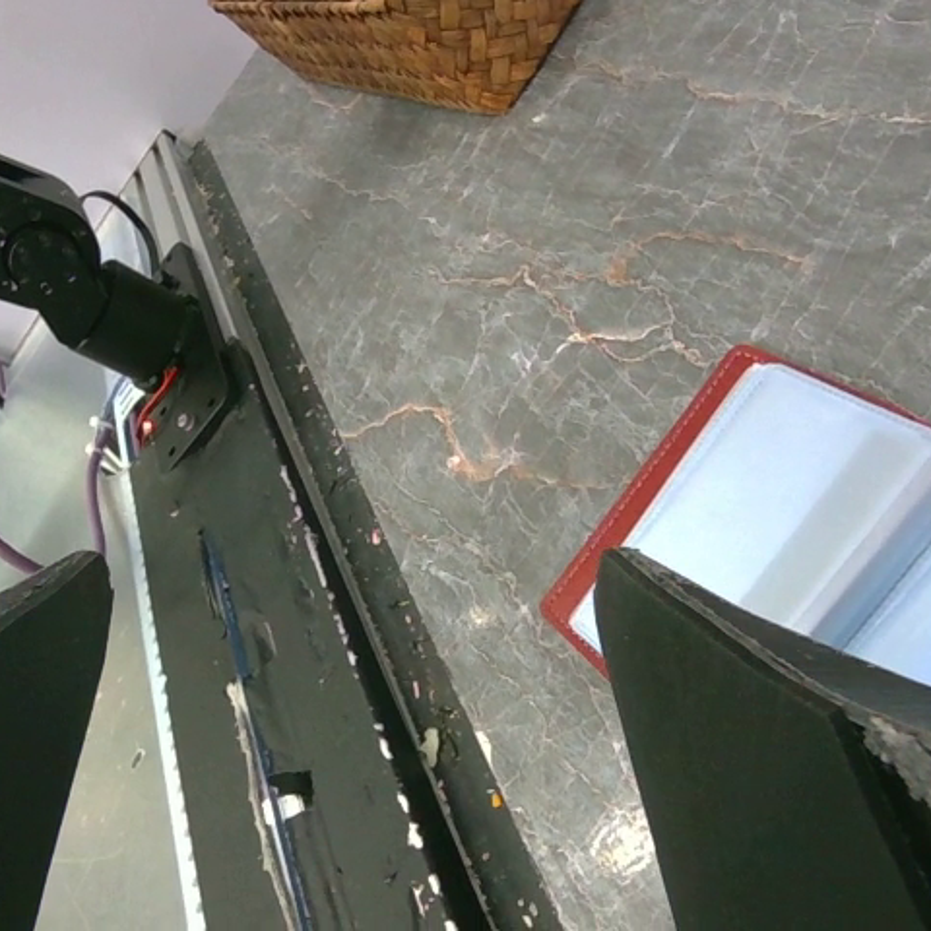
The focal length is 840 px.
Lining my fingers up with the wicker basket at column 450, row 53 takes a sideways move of 4.1 centimeters to the right.
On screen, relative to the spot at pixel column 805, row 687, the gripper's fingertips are higher.
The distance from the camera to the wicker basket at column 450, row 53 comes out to 35.9 centimeters.
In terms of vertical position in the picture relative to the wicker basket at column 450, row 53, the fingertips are further down.
